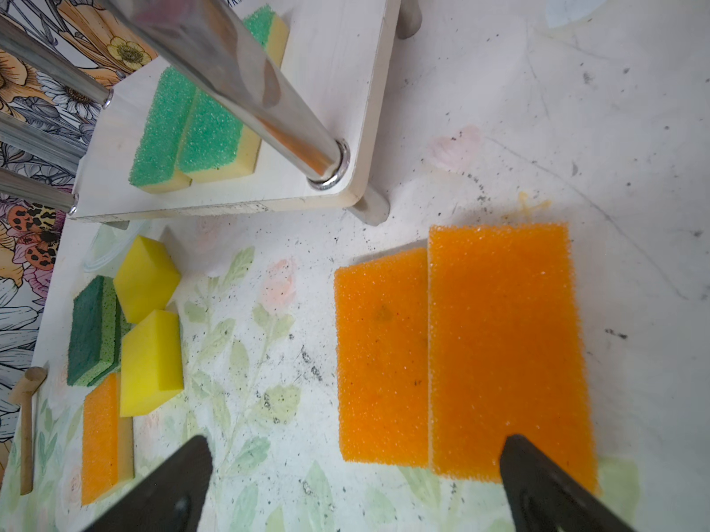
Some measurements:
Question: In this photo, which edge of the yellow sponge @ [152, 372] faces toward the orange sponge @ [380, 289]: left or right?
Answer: Right.

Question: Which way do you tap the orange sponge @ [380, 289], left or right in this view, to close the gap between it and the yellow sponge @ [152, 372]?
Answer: Left.

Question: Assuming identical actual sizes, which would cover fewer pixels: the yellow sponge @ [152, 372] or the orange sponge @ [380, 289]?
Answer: The yellow sponge.

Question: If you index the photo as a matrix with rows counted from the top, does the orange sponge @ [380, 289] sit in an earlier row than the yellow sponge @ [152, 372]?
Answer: Yes.

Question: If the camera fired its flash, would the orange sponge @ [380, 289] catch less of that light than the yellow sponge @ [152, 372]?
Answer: No.

